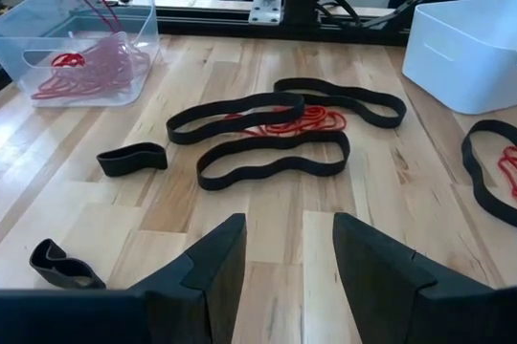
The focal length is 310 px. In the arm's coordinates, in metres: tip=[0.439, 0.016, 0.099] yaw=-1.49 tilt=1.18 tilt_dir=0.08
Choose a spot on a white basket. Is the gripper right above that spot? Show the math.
White basket: at (485, 61)
Going straight down, the gripper lands at: (281, 340)
Error right in the image ≈ 0.211 m
Error up in the image ≈ 0.235 m
Image right, in the arm's axes = (cos(yaw), sin(yaw)) = (cos(-1.49), sin(-1.49)) = (0.081, -0.997)
Image up, in the arm's axes = (-sin(yaw), cos(yaw)) = (0.997, 0.081)
Move = error right × image right + error up × image up = 0.211 × (0.081, -0.997) + 0.235 × (0.997, 0.081) = (0.251, -0.191) m
New position = tip + move = (0.439, 0.016) + (0.251, -0.191) = (0.690, -0.175) m
Distance to move = √(0.251² + (-0.191)²) = 0.315 m
Lined up (within 0.02 m)? 0.315 ≥ 0.02, so no
